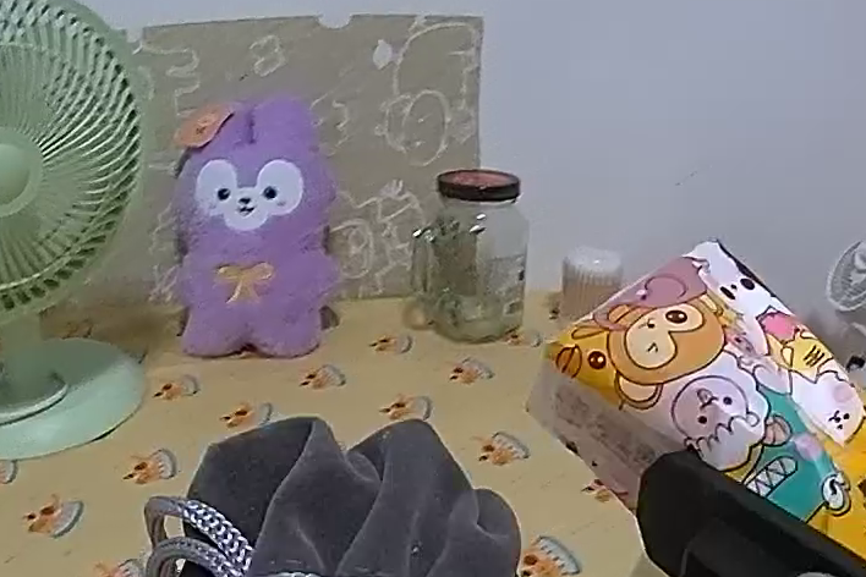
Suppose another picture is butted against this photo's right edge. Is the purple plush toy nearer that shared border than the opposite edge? no
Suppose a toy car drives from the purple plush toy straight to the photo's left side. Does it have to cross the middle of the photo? no
